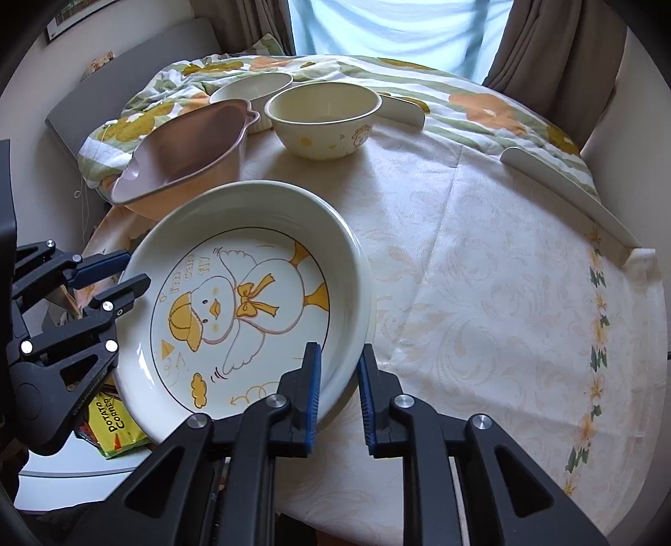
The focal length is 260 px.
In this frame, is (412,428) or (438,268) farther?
(438,268)

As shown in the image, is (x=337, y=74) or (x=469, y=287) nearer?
(x=469, y=287)

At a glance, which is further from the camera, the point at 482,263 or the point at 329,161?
the point at 329,161

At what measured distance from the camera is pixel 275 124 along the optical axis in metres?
0.187

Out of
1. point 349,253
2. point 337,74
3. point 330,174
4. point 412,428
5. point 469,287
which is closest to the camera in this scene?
point 412,428

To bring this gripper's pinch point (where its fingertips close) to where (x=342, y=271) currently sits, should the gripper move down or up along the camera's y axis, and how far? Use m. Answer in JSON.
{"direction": "up", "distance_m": 0.045}

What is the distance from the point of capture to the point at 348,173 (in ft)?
0.704

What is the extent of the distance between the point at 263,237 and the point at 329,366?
9.8 centimetres

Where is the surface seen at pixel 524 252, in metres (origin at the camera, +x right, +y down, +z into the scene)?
(0.164, -0.030, 0.178)

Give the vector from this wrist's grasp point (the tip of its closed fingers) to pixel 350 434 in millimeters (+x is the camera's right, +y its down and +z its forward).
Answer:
(8, 49, 3)

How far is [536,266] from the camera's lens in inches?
6.79

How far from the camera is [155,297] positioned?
0.158 metres

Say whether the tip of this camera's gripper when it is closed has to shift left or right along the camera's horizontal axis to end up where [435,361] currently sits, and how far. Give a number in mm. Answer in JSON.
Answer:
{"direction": "right", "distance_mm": 61}

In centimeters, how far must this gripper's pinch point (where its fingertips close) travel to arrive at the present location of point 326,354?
0.7

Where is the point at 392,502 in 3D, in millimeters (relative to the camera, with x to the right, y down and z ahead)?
(34, 128, 111)

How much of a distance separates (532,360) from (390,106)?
284mm

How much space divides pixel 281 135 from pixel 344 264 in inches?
5.72

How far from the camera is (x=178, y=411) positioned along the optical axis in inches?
4.83

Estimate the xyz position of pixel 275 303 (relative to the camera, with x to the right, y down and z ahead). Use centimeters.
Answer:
(-3.6, 1.0, 15.3)

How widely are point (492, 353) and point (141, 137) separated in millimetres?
931

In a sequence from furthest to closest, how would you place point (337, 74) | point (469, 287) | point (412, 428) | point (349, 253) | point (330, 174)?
point (337, 74) → point (330, 174) → point (469, 287) → point (349, 253) → point (412, 428)

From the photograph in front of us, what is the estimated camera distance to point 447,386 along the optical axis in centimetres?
14.1

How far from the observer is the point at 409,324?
0.520ft

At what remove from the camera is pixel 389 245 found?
18.2 centimetres

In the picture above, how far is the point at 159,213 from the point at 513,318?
0.301 m

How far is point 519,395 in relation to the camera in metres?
0.133

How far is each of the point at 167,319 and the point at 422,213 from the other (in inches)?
8.22
